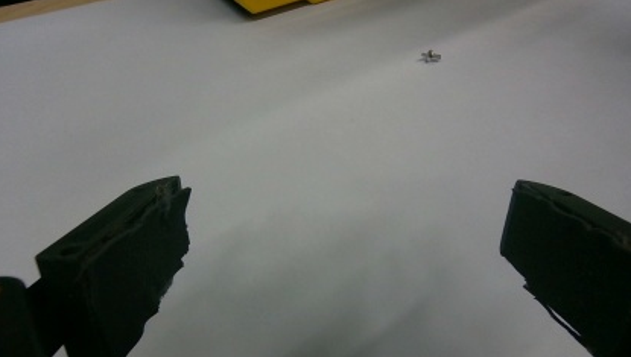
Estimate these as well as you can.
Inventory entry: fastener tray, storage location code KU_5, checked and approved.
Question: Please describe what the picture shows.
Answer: The picture shows a pale, mostly bare surface seen between two dark gripper jaws, with a tiny metallic item towards the upper right and the edge of a yellow object at the top.

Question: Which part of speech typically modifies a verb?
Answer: An adverb

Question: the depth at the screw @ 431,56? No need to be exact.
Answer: Somewhere near 28 cm.

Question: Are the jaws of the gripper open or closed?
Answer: The jaws of the gripper are open, with a wide gap between them.

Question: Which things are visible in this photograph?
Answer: Two dark gripper jaws, a pale surface, a small metallic item and part of a yellow object are visible.

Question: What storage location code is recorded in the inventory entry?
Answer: KU_5

